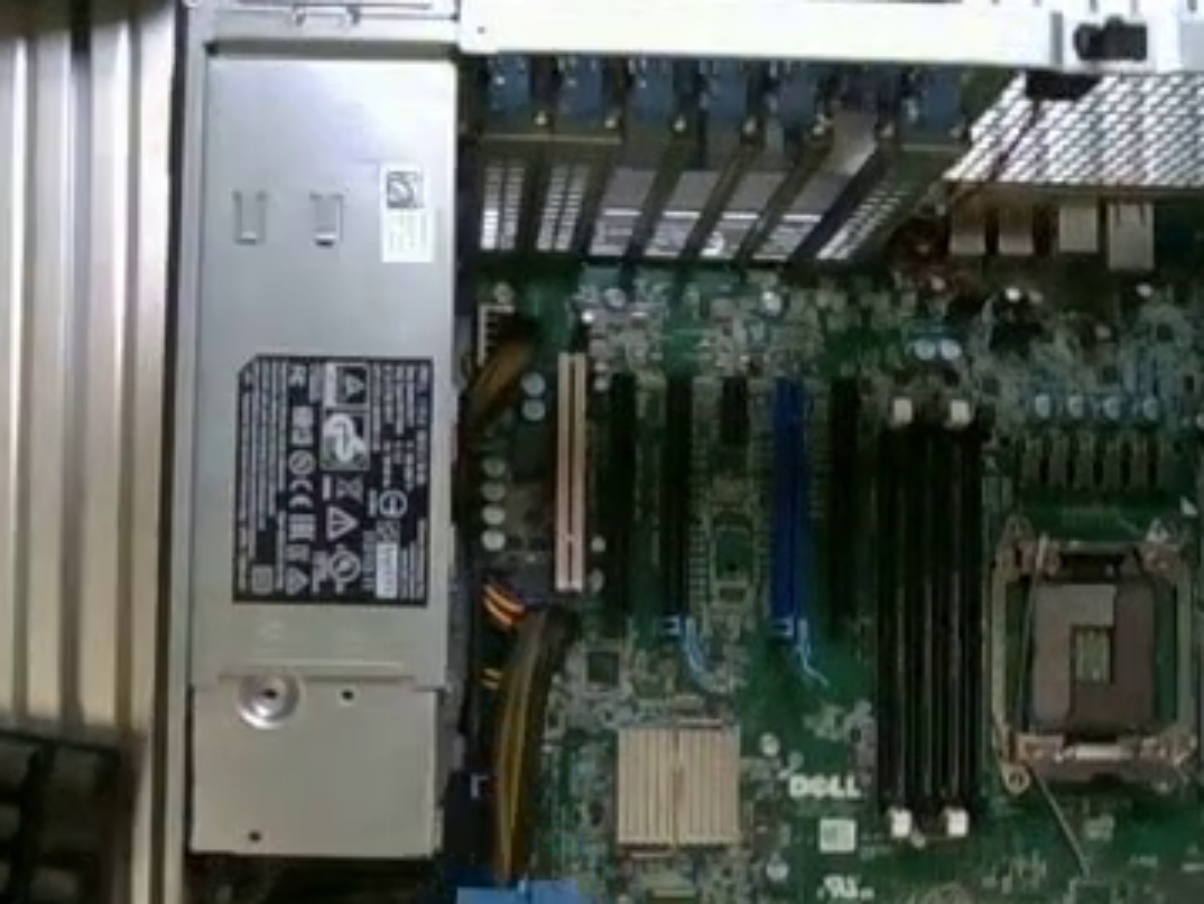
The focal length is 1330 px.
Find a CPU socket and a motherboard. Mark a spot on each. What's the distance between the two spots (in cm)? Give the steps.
CPU socket: pixel (1094, 640), depth ≈ 49.2 cm
Motherboard: pixel (929, 556), depth ≈ 49.1 cm
Gap in the image plane ≈ 7.0 cm
Depth gap = 49.2 − 49.1 = 0.1 cm
Straight-line distance = √(gap in the image plane² + depth gap²) = √(7.0² + 0.1²) = 7.0 cm
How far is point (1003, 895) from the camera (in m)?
0.49
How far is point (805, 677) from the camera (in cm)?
48.9
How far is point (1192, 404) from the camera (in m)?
0.50
